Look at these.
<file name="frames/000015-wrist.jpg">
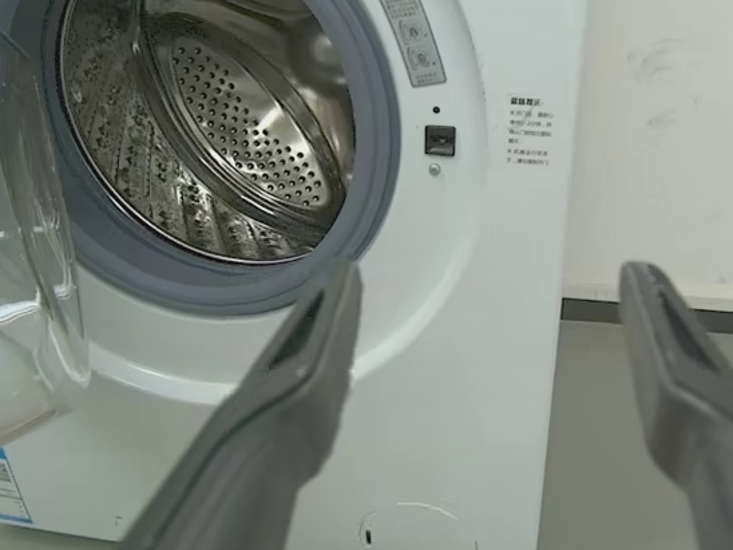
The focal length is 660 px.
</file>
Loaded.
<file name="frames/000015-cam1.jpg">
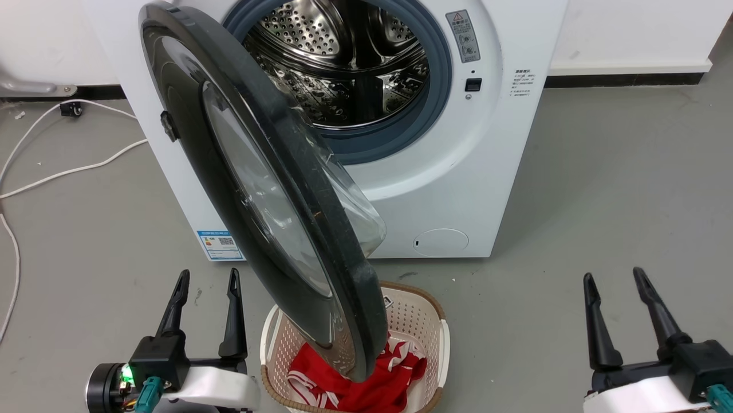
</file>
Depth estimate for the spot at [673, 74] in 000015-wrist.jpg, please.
91.2 centimetres or so.
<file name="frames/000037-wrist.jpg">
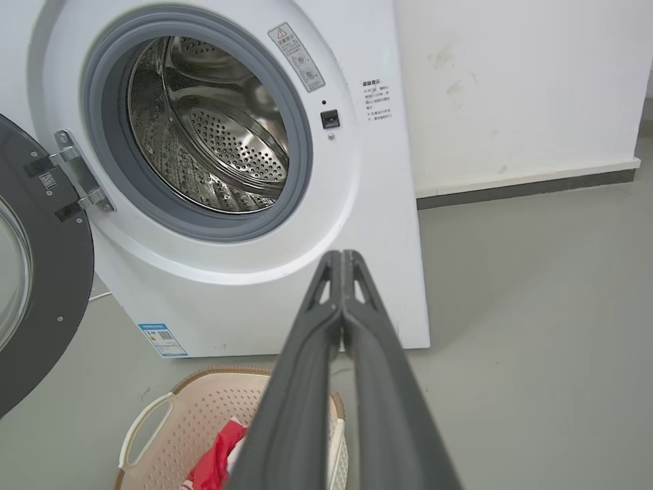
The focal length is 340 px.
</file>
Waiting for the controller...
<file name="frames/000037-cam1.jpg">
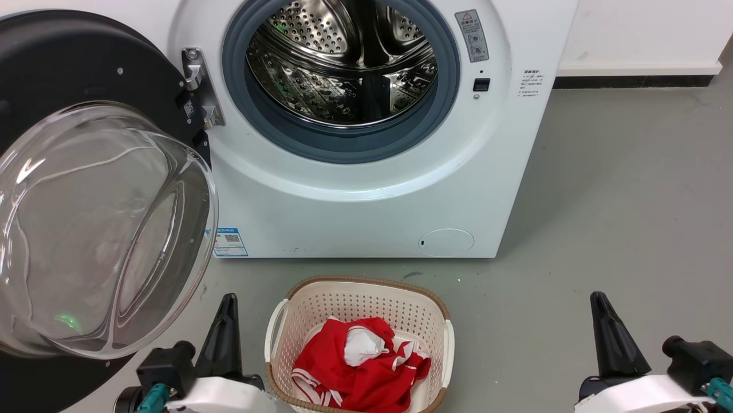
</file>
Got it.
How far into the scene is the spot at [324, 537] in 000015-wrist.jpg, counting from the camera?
67.2 centimetres from the camera.
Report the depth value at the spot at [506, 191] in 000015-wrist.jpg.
The depth is 46.0 centimetres.
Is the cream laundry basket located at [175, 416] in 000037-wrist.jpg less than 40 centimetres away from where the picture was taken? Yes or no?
no
